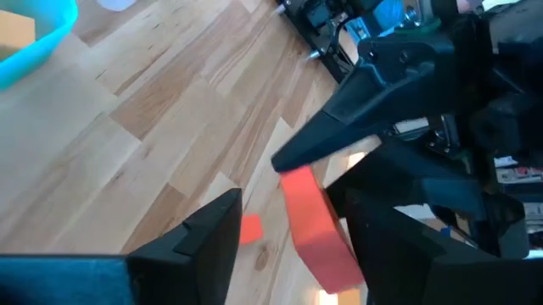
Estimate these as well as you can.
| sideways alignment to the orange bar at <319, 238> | Right 5 mm. |
